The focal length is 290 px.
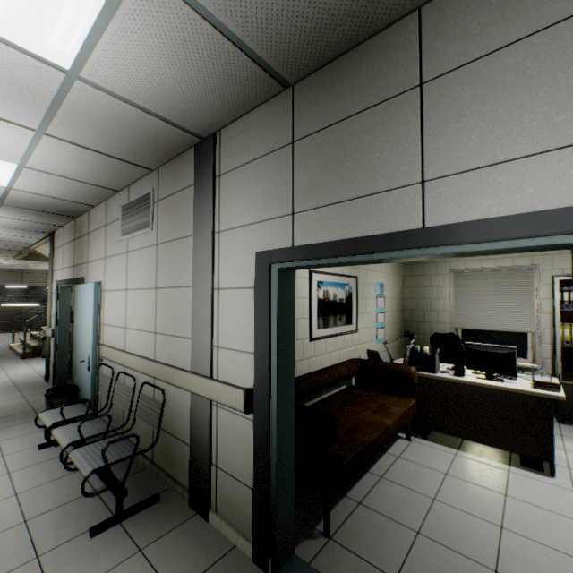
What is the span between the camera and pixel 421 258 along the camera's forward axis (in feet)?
4.84

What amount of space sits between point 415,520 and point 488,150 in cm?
280

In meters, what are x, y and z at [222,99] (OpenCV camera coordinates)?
(-0.46, -1.35, 2.08)

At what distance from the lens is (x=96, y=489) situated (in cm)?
277

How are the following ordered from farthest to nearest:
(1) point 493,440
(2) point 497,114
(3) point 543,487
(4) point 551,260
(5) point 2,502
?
(4) point 551,260, (1) point 493,440, (3) point 543,487, (5) point 2,502, (2) point 497,114

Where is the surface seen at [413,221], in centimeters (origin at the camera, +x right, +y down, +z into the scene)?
(63, -32, 142)

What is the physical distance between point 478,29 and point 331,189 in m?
0.92

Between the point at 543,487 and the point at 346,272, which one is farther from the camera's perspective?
the point at 346,272

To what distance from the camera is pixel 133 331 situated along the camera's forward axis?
3.50m

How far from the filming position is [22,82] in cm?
192

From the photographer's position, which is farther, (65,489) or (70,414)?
(70,414)

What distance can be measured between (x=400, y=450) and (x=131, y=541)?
2.89 m

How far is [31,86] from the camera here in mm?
1954

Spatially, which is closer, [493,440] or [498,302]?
[493,440]

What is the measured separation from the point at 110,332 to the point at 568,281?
23.1 feet

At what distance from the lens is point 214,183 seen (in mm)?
2494

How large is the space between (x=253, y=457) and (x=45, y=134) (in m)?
3.24

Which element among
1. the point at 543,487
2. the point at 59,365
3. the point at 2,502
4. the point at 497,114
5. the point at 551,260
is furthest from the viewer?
the point at 59,365

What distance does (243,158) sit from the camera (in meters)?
2.27

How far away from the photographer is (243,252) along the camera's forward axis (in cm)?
223

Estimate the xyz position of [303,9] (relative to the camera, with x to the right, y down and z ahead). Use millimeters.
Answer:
(82, -1378, 1425)

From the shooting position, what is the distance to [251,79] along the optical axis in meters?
1.88

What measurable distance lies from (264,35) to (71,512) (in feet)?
12.6
